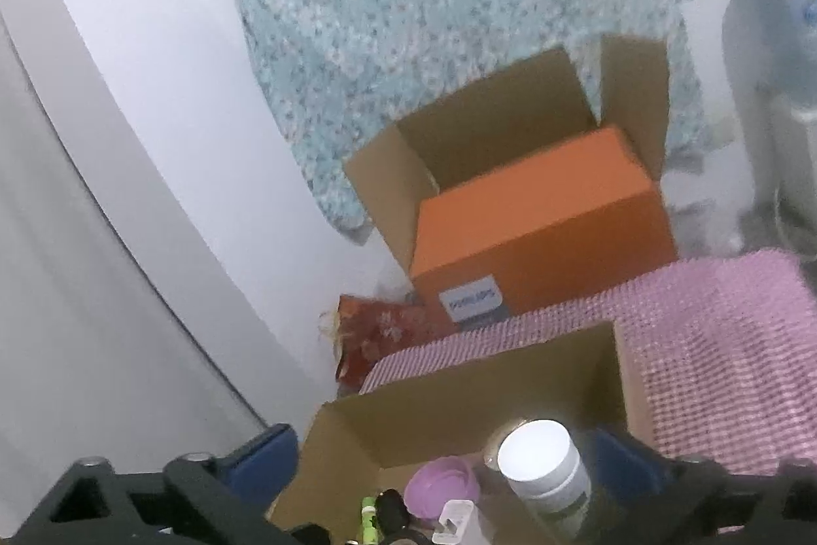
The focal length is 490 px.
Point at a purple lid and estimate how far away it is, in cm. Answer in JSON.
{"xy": [444, 479], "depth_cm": 45.0}
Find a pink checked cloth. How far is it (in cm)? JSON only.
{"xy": [742, 364], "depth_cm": 38.0}
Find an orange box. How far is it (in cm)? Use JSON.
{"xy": [499, 192], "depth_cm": 80.8}
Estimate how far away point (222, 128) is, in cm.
116.4
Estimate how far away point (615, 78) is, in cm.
79.2
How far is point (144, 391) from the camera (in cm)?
109.6
